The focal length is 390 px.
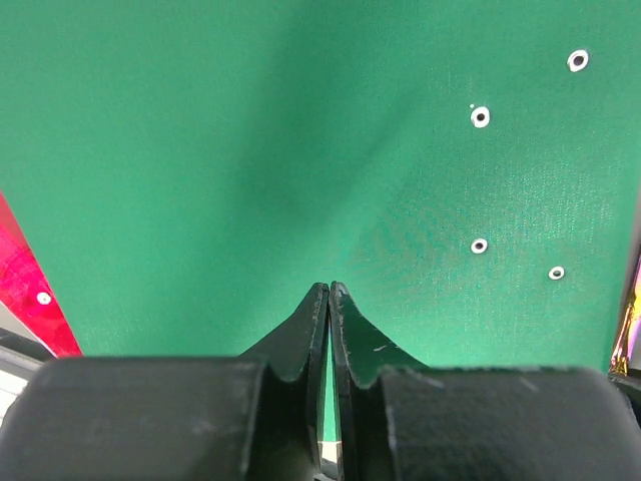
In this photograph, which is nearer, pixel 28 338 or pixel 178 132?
pixel 178 132

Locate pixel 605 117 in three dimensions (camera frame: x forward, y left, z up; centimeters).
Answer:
(13.7, -9.9, 4.4)

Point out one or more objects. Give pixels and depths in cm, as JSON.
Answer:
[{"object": "green book", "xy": [250, 150], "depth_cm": 16.4}]

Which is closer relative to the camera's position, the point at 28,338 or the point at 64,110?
the point at 64,110

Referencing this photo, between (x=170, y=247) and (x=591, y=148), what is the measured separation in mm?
185

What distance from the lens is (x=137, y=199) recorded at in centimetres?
18.3

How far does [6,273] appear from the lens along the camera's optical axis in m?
0.232

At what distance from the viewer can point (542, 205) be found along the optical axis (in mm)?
154

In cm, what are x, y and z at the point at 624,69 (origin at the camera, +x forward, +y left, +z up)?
(13.0, -10.1, 5.8)

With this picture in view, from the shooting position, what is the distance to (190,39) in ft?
0.486

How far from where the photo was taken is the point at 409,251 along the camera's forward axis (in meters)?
0.172

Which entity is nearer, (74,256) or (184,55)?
(184,55)

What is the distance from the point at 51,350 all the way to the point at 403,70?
271 mm

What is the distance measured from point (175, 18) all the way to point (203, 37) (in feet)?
0.040

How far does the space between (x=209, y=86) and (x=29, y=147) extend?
96 millimetres

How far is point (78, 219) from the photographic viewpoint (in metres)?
0.193

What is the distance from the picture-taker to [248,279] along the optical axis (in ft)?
0.635

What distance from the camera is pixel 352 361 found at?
0.077 meters
